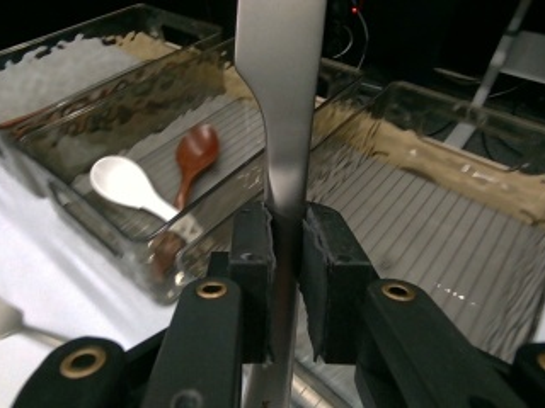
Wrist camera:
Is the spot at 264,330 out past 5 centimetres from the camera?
yep

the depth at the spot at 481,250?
29.8 centimetres

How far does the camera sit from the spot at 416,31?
137.6 centimetres

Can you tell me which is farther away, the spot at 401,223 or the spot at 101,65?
the spot at 101,65

